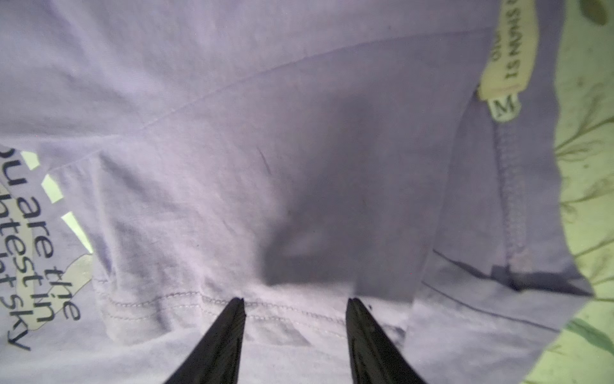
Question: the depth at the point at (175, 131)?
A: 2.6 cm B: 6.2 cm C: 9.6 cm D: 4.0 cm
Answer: C

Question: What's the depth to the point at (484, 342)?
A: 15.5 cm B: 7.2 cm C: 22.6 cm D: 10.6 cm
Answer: D

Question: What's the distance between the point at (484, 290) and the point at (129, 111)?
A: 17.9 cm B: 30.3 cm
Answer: A

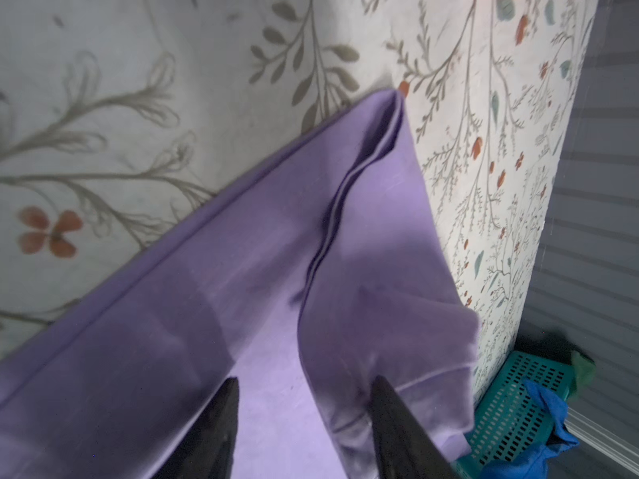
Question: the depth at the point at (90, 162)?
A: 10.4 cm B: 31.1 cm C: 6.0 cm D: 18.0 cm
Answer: C

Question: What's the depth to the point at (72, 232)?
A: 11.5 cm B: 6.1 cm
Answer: B

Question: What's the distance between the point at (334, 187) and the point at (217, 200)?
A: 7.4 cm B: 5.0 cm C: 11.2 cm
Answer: B

